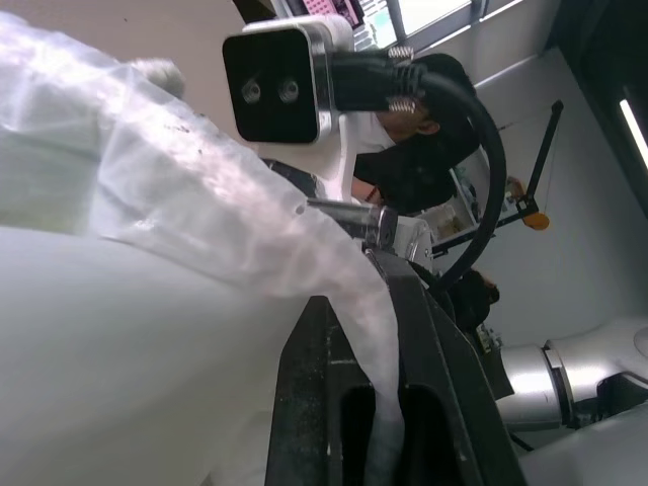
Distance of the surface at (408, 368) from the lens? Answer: About 6.2 cm.
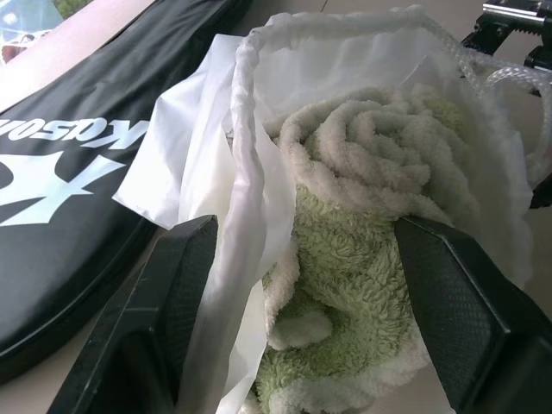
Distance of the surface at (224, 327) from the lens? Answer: About 7.2 cm.
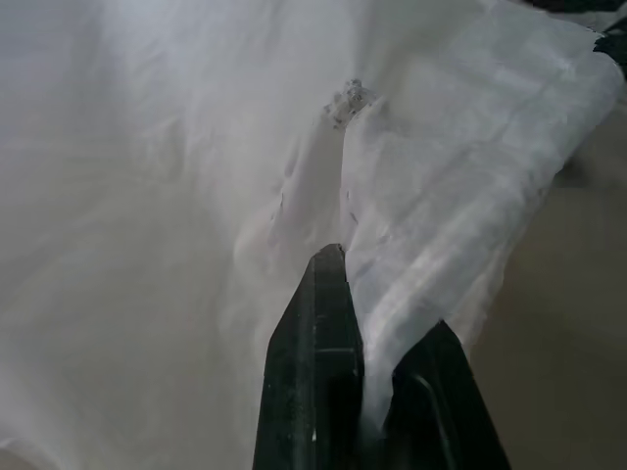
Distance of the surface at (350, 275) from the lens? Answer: About 6.9 cm.
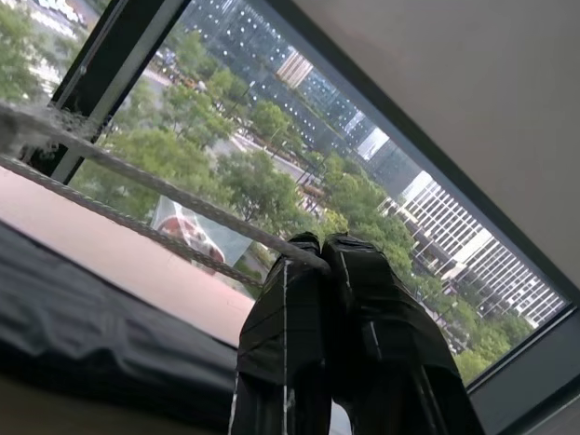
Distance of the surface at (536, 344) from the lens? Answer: About 93.6 cm.
